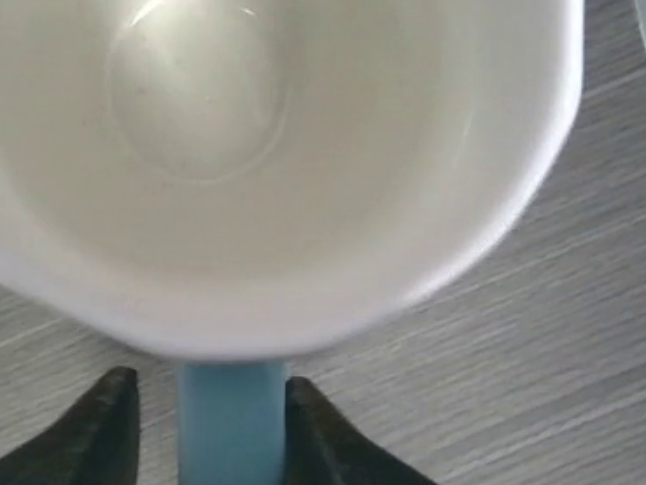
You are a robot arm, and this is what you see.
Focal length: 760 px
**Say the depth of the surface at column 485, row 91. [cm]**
Around 9.3 centimetres.

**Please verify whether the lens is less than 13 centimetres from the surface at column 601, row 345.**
Nope.

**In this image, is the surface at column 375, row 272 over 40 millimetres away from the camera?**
Yep.

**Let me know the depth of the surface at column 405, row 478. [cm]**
Around 9.3 centimetres.

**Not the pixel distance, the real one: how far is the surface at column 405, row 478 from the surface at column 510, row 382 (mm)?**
Around 141 millimetres.

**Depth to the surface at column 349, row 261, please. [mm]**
Around 95 millimetres.

